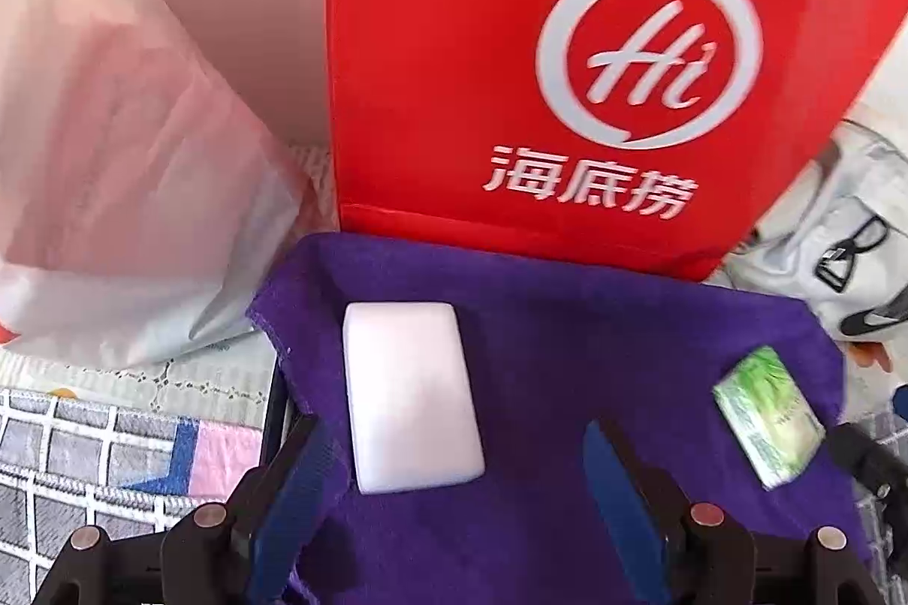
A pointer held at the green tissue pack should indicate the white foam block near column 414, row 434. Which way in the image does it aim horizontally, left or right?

left

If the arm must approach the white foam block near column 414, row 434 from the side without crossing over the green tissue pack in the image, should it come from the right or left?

left

